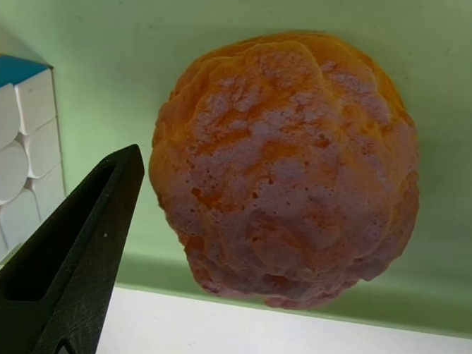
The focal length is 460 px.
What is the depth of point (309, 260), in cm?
9.4
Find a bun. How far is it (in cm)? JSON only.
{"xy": [286, 167], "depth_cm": 8.9}
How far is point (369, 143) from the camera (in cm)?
9.6
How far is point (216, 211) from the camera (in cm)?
9.4
